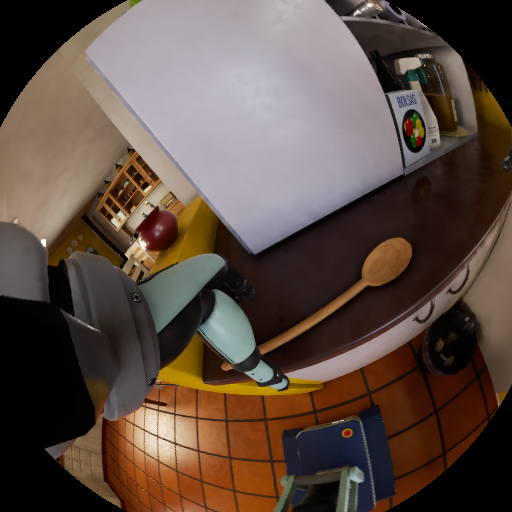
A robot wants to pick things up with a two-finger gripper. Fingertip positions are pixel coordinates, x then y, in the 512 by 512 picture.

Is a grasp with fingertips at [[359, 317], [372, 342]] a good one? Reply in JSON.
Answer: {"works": false, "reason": "misses"}

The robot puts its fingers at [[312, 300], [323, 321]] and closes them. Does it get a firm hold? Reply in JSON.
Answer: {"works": false, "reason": "off_balance"}

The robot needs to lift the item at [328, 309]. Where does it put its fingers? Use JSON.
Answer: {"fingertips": [[337, 291], [351, 311]]}

